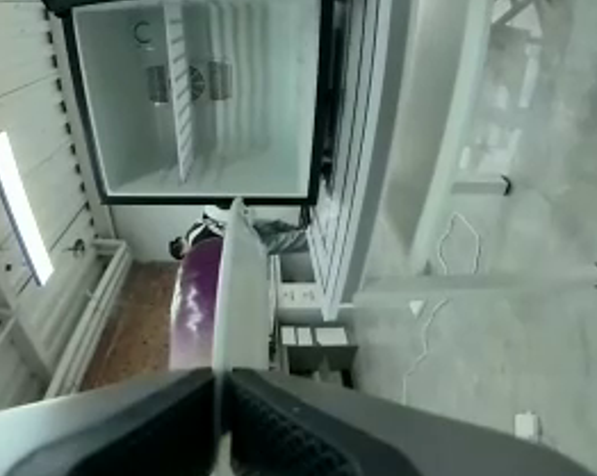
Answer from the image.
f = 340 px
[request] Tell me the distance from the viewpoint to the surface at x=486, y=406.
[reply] 4.3 feet
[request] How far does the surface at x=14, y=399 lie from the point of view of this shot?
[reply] 7.2 feet
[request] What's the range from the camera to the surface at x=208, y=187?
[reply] 2.3 feet
